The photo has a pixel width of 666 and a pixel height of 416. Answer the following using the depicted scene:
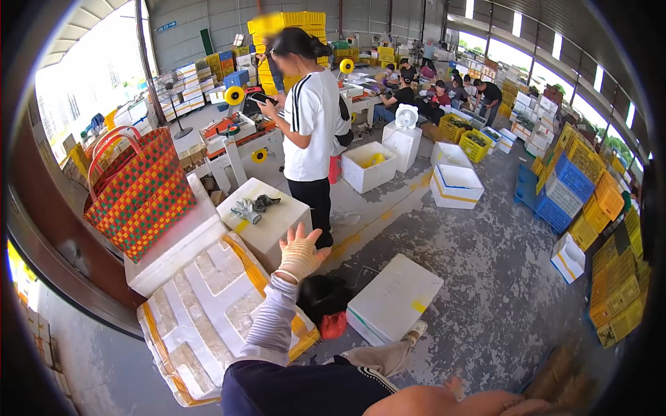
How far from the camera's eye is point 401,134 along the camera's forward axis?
82.80 inches

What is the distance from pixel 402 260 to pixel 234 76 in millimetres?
5089

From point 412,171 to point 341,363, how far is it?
2388 millimetres

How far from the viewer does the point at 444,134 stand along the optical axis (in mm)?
3136

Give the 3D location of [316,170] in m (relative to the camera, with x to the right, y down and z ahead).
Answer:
(-0.085, -0.220, 1.108)

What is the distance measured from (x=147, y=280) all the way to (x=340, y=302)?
1.15 m

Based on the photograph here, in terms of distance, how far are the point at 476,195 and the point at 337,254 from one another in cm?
156.9

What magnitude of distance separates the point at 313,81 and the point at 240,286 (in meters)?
0.82

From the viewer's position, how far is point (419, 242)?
1.81m

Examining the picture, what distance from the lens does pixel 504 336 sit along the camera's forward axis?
1199 mm

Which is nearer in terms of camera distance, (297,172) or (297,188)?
(297,172)

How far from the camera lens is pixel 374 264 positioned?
5.520ft

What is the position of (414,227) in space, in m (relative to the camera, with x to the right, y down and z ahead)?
(0.780, 0.150, 1.932)

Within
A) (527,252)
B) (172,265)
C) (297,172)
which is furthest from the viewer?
(527,252)

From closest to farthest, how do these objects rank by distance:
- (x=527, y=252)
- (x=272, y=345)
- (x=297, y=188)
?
(x=272, y=345)
(x=297, y=188)
(x=527, y=252)

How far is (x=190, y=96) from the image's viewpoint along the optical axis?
4.00 m

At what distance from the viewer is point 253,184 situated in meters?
1.27

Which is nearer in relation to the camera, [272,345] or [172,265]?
[272,345]

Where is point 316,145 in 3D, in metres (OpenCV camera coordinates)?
(-0.079, -0.320, 0.995)

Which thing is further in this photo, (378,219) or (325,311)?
(378,219)

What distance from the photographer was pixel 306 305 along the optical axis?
127.2 cm

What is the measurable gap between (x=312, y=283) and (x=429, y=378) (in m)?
1.15

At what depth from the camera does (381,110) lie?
9.402 ft
